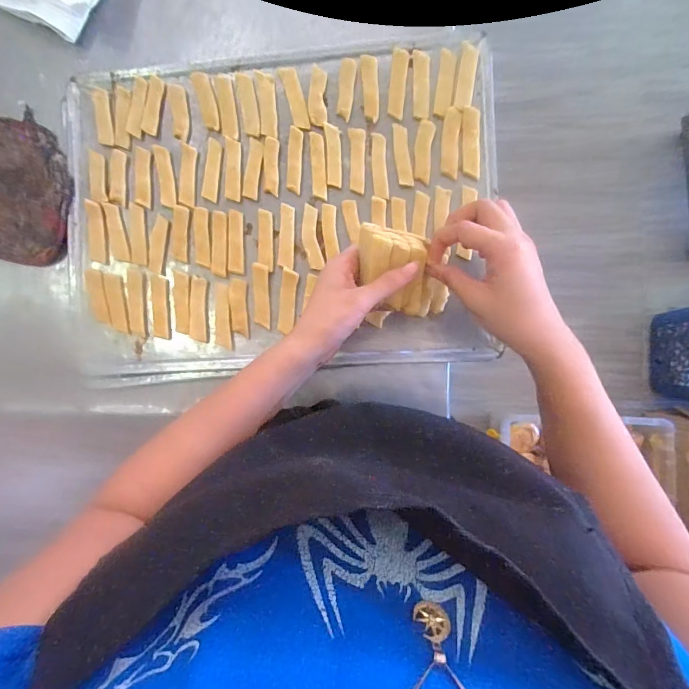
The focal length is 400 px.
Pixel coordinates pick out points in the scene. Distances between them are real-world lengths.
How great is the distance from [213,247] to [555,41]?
127.7 centimetres

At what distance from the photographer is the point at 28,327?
456mm

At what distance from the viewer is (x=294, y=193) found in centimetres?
42.2

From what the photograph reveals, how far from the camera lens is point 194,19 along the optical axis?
0.451 m

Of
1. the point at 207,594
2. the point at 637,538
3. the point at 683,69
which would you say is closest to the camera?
the point at 207,594

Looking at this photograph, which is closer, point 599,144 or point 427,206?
point 427,206

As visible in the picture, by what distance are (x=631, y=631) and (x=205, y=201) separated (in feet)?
1.513

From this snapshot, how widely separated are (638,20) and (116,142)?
147.7 centimetres

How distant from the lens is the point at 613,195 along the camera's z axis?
1186 mm

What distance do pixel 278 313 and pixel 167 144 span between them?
8.70 inches

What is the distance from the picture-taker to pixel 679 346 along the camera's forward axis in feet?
3.357

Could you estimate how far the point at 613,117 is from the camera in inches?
44.57

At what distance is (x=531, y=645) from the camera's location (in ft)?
0.475

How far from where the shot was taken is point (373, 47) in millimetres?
412

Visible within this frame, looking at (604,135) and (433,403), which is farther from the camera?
(604,135)

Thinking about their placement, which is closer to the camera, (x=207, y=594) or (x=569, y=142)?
(x=207, y=594)

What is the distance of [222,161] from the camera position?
42.9 cm

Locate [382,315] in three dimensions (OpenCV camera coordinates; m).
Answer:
(0.038, -0.029, 0.402)

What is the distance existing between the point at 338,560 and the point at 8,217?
1.702 feet

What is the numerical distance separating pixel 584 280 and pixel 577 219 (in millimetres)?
190

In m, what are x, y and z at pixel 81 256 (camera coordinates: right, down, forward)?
(-0.285, -0.096, 0.437)

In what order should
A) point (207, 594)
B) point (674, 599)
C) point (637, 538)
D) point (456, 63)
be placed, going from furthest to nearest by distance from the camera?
1. point (456, 63)
2. point (637, 538)
3. point (674, 599)
4. point (207, 594)

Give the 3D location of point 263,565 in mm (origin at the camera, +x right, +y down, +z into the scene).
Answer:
(-30, 83, 152)
